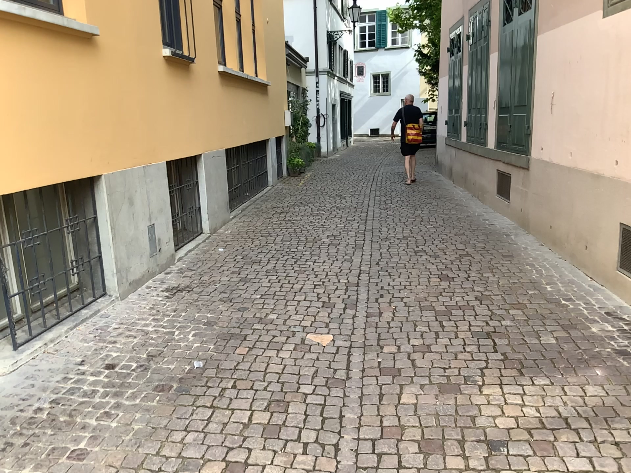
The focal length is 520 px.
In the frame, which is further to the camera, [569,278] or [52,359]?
[569,278]

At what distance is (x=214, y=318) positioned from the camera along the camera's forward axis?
12.9 feet

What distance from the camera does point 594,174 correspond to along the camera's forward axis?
4281 millimetres

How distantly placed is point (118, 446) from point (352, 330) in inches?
69.9

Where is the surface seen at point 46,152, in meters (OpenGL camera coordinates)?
(-1.71, 0.54, -3.40)

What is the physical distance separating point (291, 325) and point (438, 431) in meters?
1.54

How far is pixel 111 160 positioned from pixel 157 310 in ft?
4.11

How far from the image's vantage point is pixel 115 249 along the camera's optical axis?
429cm

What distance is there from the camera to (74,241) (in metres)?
3.95

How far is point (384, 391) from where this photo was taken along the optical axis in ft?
9.48

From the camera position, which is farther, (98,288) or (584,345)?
(98,288)

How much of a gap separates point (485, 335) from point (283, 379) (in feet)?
4.60

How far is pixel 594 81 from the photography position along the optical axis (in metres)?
4.18

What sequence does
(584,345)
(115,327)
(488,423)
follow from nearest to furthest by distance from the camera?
(488,423) → (584,345) → (115,327)

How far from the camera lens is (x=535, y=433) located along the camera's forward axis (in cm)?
242

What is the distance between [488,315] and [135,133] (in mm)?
3247

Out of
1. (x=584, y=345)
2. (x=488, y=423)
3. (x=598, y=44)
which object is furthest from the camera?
(x=598, y=44)

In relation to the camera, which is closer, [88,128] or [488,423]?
[488,423]

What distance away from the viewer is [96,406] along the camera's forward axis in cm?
277

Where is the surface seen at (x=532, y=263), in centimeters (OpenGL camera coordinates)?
(207, -25, -490)

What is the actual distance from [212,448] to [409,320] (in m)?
1.87

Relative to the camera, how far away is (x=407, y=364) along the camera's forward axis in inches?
125

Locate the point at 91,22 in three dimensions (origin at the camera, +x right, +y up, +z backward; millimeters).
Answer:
(-1608, 1576, -3854)
